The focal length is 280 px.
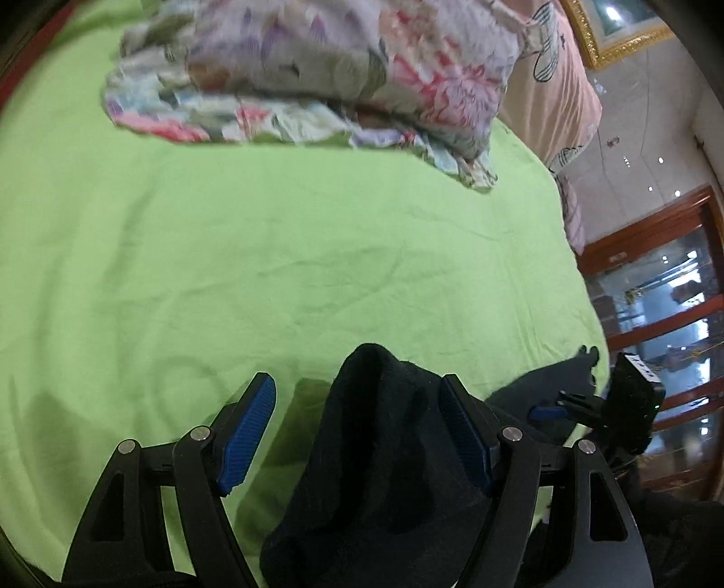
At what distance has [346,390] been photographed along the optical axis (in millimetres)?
125

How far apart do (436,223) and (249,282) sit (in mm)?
181

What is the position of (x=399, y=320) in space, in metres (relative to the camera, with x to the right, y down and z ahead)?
(0.028, 0.011, 0.183)

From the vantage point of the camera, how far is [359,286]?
0.169 meters

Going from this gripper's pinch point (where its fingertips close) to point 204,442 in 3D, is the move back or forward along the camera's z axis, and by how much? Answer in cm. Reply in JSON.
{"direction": "back", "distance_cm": 6.5}

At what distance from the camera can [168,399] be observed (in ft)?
0.299

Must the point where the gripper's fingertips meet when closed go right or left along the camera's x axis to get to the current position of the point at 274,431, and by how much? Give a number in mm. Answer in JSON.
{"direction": "left", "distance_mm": 38}

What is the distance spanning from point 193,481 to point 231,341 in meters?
0.072

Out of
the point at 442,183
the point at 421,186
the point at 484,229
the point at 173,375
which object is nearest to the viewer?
the point at 173,375

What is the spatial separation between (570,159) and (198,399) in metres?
1.099

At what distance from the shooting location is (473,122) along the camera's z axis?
24.7cm

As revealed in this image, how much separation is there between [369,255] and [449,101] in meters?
0.180

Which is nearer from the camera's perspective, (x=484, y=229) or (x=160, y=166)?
(x=160, y=166)

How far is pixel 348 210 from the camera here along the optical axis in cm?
17.8

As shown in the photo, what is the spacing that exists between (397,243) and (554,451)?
0.167 metres

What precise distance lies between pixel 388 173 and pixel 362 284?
0.353 ft

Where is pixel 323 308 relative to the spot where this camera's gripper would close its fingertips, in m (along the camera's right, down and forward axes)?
(-0.017, -0.032, 0.020)

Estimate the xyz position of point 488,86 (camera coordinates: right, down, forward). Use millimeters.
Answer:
(149, -245, 215)

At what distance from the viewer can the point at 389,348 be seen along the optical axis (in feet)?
0.566

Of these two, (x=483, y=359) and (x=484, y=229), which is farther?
(x=484, y=229)

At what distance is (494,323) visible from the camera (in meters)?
0.272

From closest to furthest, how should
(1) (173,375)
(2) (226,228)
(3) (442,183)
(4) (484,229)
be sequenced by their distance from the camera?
(1) (173,375)
(2) (226,228)
(3) (442,183)
(4) (484,229)

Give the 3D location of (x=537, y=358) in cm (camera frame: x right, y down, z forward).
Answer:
(25.7, 7.8, 33.0)

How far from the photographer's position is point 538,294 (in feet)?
1.239

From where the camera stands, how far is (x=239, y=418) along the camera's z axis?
0.265 ft

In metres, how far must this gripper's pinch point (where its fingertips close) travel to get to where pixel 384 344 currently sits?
0.045

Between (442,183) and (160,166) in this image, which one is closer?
(160,166)
